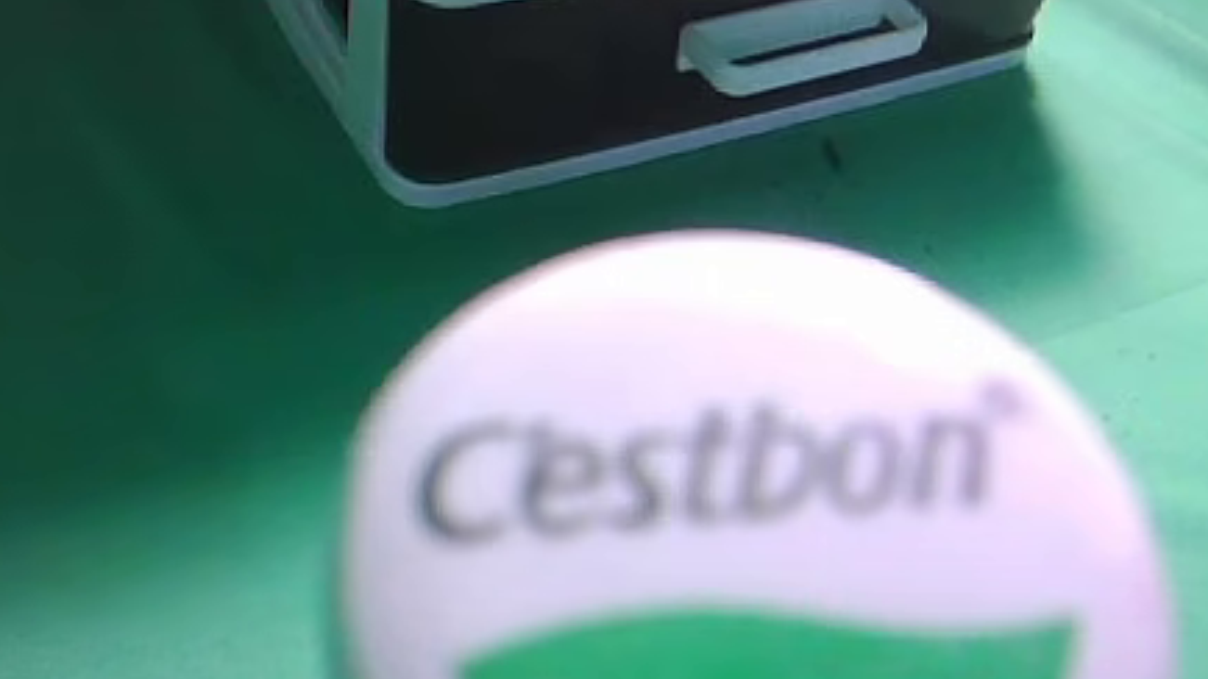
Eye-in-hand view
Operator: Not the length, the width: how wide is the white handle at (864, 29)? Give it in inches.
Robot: 1.3 in
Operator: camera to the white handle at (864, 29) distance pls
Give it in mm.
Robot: 574 mm
